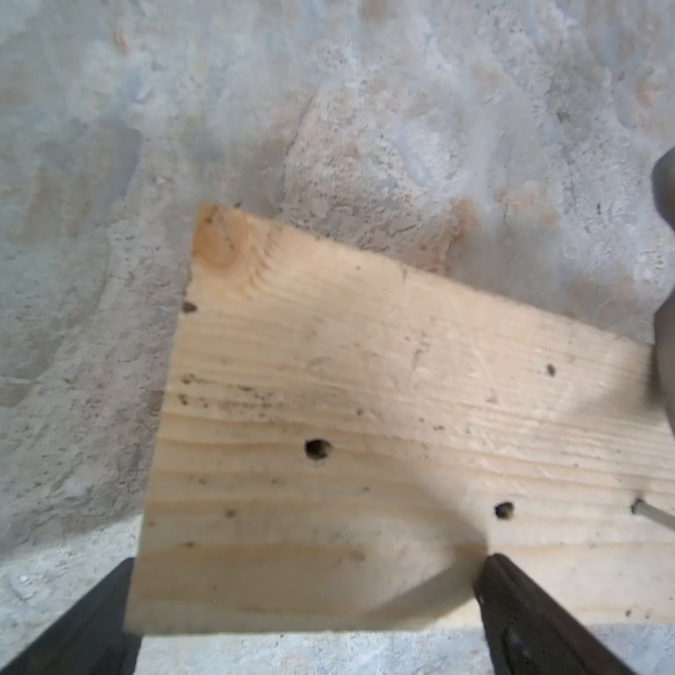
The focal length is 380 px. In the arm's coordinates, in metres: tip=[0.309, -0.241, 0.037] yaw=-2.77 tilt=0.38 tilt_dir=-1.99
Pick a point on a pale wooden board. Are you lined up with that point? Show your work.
Pale wooden board: at (328, 343)
Where the gripper would land: (315, 567)
Error right in the image ~ -0.001 m
Error up in the image ~ 0.056 m
Image right, in the arm's axes = (cos(yaw), sin(yaw)) = (cos(-2.77), sin(-2.77)) = (-0.932, -0.363)
Image up, in the arm's axes = (-sin(yaw), cos(yaw)) = (0.363, -0.932)
Move = error right * image right + error up * image up = -0.001 * (-0.932, -0.363) + 0.056 * (0.363, -0.932) = (0.021, -0.052) m
Target = tip + move = (0.309, -0.241) + (0.021, -0.052) = (0.330, -0.293) m
Distance to move = sqrt(0.021**2 + (-0.052)**2) = 0.056 m
Lined up (within 0.02 m)? 0.056 >= 0.02, so no
